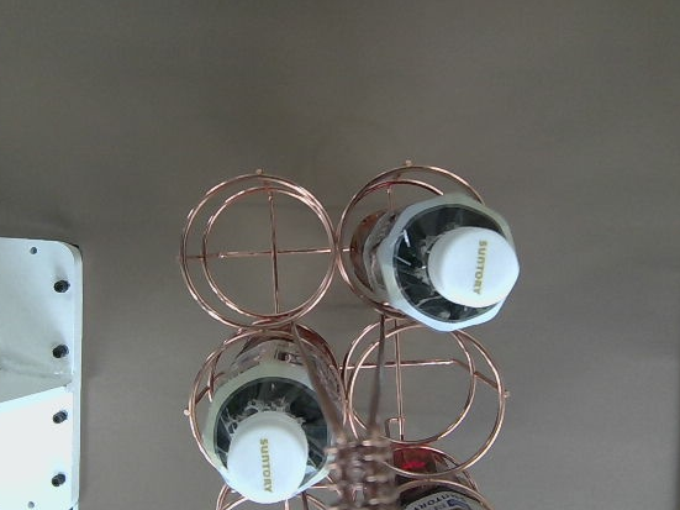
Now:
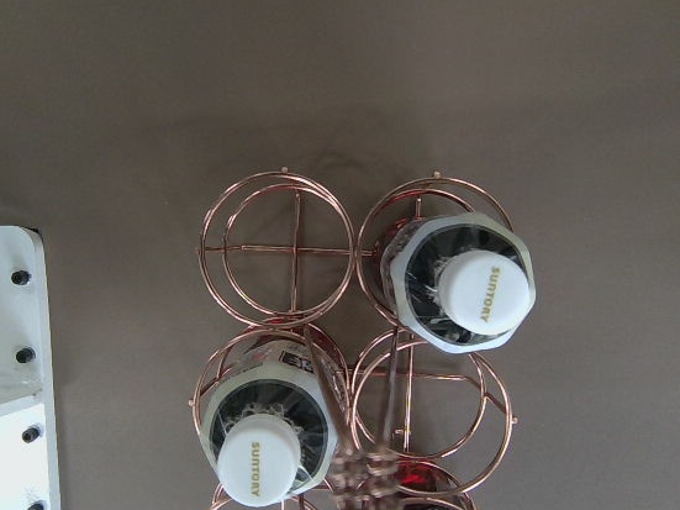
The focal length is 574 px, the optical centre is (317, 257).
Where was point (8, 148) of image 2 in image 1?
[58, 176]
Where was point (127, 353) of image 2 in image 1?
[144, 360]
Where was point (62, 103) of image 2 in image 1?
[108, 142]
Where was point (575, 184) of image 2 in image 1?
hidden
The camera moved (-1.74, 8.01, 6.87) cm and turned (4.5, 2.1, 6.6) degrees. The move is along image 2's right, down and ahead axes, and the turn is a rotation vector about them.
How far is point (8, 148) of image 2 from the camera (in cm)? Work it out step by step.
Same point in image 1: (58, 176)
Lens distortion: small
Without the rotation = (58, 176) rotated by (-4.5, -2.1, -6.6) degrees = (29, 252)
Shift in y = 252 − 148 = 104 px
Pixels from centre = 252 − 257 = -5 px
Depth = (focal length × move down − pixels from centre × move ahead) / shift = (574 × 8.01 − (-5) × 6.87) / 104 = (4597.74 − (-34.35)) / 104 = 4632.09 / 104 = 44.5 cm
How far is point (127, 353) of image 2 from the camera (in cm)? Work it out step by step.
Same point in image 1: (144, 360)
Lens distortion: small
Without the rotation = (144, 360) rotated by (-4.5, -2.1, -6.6) degrees = (133, 430)
Shift in y = 430 − 353 = 77 px
Pixels from centre = 430 − 257 = 173 px
Depth = (focal length × move down − pixels from centre × move ahead) / shift = (574 × 8.01 − 173 × 6.87) / 77 = (4597.74 − 1188.51) / 77 = 3409.23 / 77 = 44.3 cm
